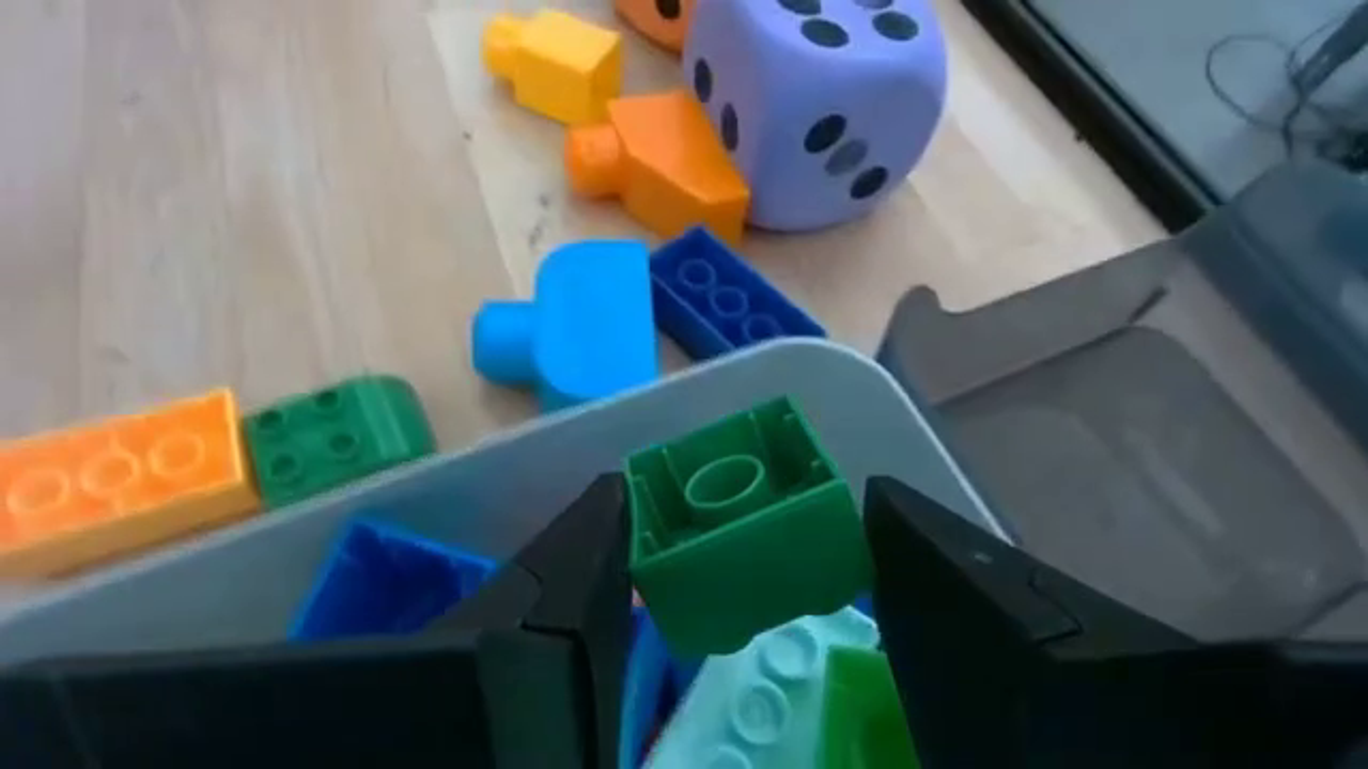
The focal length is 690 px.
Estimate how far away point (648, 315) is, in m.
0.22
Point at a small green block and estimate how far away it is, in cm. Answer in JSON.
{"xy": [871, 733], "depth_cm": 13.9}
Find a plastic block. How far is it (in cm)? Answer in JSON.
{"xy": [723, 310], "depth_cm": 24.6}
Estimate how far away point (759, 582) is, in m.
0.10
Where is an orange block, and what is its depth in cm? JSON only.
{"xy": [648, 159], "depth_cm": 25.9}
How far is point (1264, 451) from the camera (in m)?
0.26
